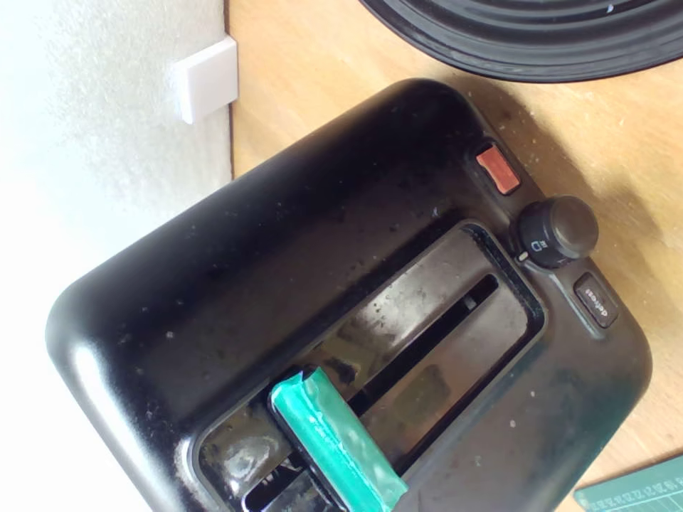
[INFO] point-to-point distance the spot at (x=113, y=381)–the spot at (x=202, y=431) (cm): 3
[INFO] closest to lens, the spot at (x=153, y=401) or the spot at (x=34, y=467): spot at (x=153, y=401)
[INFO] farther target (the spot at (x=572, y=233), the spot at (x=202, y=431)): spot at (x=572, y=233)
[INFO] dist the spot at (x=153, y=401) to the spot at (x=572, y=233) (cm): 17
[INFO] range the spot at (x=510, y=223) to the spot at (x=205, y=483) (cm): 16
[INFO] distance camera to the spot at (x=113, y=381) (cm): 17
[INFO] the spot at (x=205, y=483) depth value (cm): 17
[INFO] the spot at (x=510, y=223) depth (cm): 24
